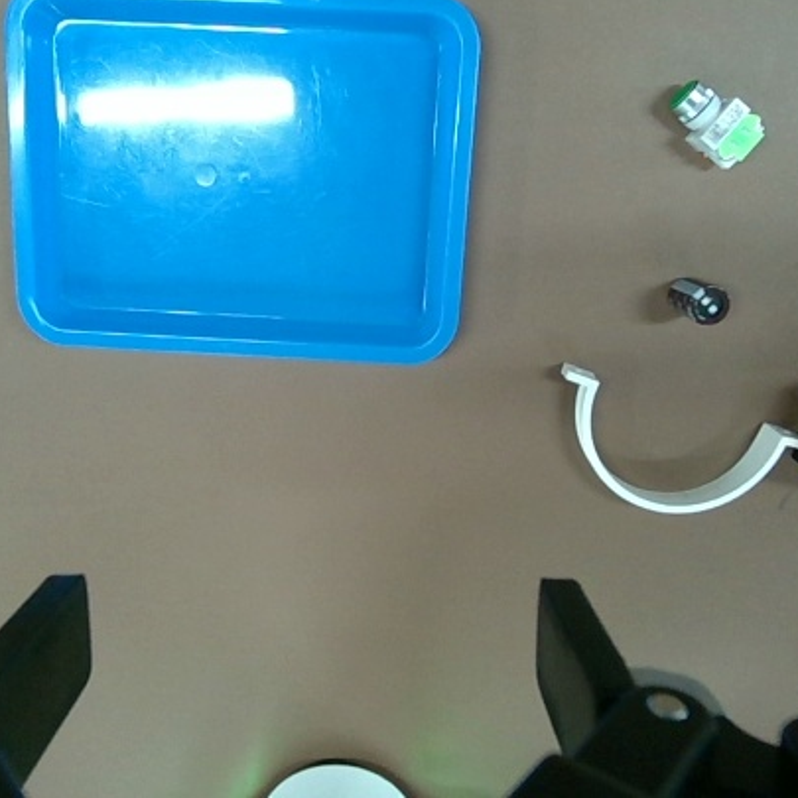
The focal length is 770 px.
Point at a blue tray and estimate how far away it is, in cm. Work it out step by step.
Position in the image: (243, 156)
Edges: (13, 155), (467, 181)
Size in pixels = √((467 - 13)² + (181 - 155)²) = 455 px
Physical size ≈ 32.9 cm
Depth = focal length · physical size / size in pixels = 770 · 32.9 / 455 = 55.7 cm
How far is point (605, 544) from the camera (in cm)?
63.7
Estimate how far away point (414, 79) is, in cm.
55.8
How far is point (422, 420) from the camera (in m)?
0.616
